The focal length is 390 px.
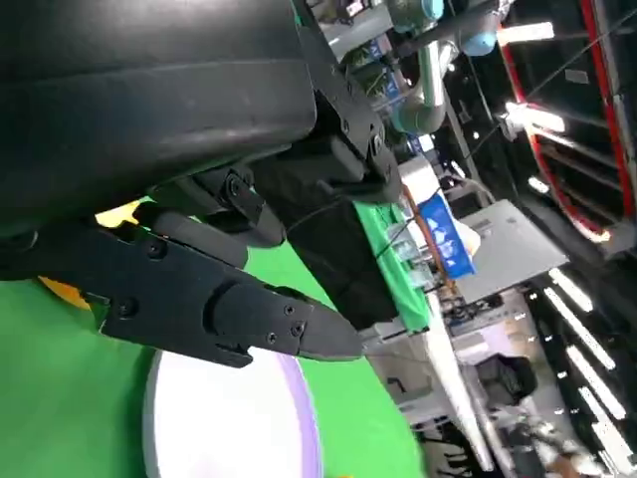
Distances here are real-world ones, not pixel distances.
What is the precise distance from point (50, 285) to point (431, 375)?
1.171m

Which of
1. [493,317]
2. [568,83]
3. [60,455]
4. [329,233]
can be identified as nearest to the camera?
[60,455]

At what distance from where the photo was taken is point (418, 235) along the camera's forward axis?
3.541 feet

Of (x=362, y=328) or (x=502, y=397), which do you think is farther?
(x=502, y=397)

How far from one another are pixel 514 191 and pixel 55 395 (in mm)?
6897

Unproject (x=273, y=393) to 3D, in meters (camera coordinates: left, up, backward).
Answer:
(0.046, -0.141, -0.357)

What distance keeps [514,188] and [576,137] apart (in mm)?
1390

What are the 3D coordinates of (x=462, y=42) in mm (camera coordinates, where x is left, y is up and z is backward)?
(-563, 810, -1584)

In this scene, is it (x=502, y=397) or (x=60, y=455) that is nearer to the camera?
(x=60, y=455)

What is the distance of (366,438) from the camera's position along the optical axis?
0.534m

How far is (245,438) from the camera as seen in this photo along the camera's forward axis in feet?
0.977

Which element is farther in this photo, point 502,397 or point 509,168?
point 509,168

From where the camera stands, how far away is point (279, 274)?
0.515 meters

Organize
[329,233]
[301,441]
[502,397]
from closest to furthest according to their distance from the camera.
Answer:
[301,441], [329,233], [502,397]

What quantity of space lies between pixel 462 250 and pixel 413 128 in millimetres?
707

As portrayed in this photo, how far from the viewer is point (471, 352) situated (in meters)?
5.989

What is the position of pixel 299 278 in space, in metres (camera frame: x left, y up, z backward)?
(0.036, -0.055, -0.574)

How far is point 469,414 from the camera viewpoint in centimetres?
137.5

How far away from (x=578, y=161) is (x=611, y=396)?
297.1cm

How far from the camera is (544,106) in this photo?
5257 mm

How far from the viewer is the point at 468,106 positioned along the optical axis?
5853 millimetres

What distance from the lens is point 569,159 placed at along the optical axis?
5.141 m

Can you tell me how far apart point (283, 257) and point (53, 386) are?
0.378 meters
